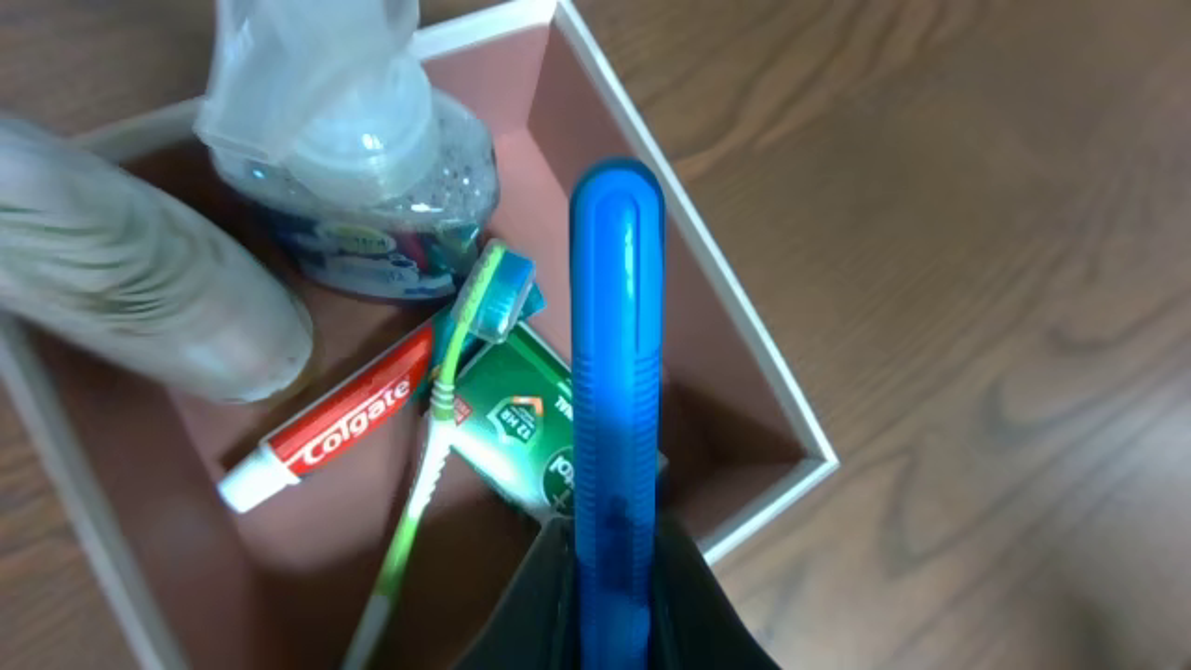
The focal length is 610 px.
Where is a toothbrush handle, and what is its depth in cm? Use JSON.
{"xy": [618, 213], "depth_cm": 6.4}
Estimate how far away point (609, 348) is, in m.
0.068
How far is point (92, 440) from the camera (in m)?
0.162
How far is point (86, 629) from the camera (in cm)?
21.4
